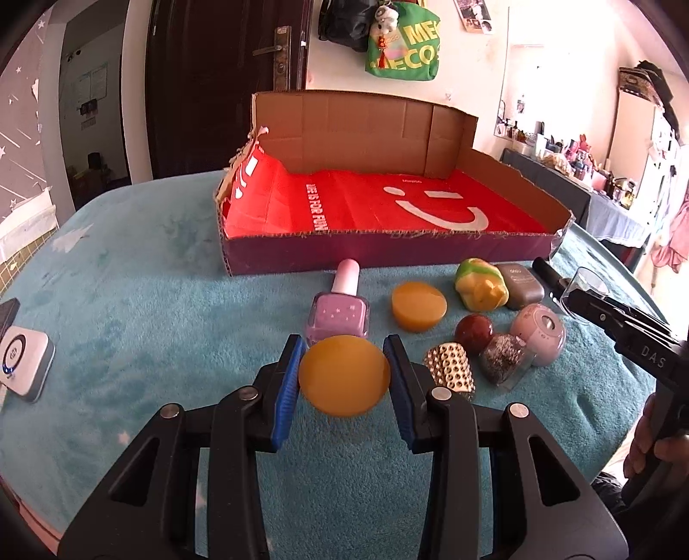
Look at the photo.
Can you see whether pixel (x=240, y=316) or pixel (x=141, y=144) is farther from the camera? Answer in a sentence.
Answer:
Of the two, pixel (x=240, y=316) and pixel (x=141, y=144), the farther is pixel (x=141, y=144).
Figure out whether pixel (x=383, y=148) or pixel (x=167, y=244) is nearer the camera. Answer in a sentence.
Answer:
Comparing pixel (x=167, y=244) and pixel (x=383, y=148), the smaller distance from the camera belongs to pixel (x=167, y=244).
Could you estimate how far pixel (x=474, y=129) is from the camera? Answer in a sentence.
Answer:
Looking through the camera, pixel (x=474, y=129) is about 36.2 cm away.
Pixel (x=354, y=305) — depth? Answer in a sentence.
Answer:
The range from the camera to pixel (x=354, y=305) is 15.6 cm.
